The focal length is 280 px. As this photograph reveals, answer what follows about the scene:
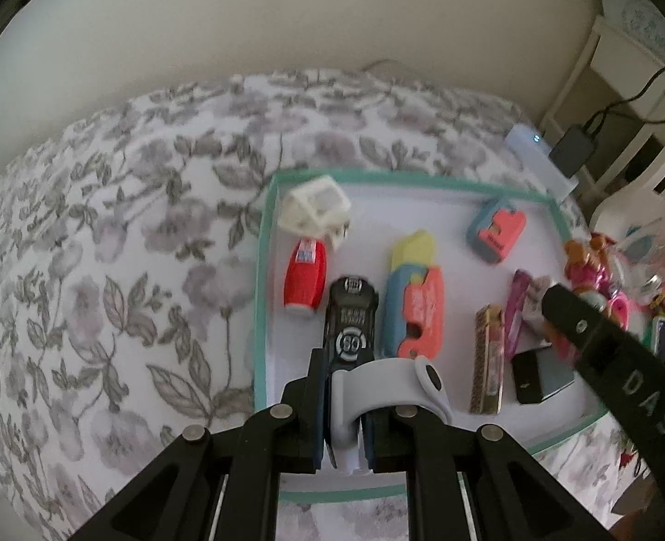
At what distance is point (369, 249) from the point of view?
0.222 meters

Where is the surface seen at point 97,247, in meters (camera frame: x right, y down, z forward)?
(-0.244, -0.027, 0.217)

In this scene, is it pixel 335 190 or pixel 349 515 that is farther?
pixel 335 190

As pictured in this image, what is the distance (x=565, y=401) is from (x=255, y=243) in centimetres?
31.2

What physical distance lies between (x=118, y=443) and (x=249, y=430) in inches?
7.58

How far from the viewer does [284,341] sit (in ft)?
0.622

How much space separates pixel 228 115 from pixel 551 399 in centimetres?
46.0

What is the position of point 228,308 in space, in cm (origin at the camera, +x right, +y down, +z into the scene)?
(-7.8, 2.8, 20.1)

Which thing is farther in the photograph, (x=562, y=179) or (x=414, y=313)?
(x=562, y=179)

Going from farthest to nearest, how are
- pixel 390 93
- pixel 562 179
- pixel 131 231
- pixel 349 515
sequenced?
pixel 390 93
pixel 562 179
pixel 131 231
pixel 349 515

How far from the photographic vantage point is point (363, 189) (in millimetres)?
236

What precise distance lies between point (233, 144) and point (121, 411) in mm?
279

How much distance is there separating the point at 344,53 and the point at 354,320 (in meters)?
0.420

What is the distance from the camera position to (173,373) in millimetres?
177

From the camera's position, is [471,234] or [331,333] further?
[471,234]

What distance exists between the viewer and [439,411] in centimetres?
7.7

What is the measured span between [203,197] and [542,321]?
12.24 inches

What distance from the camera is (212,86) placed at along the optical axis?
0.335m

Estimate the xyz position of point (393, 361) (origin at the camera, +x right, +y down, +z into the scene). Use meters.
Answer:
(0.021, 0.031, 0.092)

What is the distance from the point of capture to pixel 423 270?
0.635 ft

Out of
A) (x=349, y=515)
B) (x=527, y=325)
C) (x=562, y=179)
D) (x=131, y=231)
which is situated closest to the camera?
(x=349, y=515)

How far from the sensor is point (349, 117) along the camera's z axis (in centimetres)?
29.8

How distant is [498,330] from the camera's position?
0.176 metres
